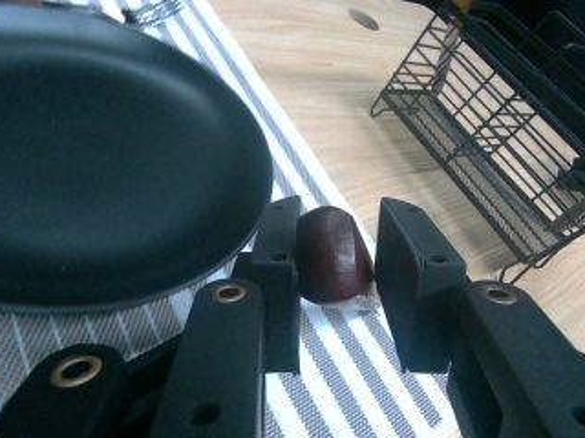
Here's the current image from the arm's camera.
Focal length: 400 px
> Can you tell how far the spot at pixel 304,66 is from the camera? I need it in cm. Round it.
40 cm
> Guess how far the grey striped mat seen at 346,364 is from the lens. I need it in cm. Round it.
22 cm
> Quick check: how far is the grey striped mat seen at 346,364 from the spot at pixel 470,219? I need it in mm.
209 mm
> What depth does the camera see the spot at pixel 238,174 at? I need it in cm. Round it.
25 cm
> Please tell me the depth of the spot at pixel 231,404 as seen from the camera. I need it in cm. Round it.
5 cm
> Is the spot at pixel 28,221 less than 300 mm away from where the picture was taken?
yes
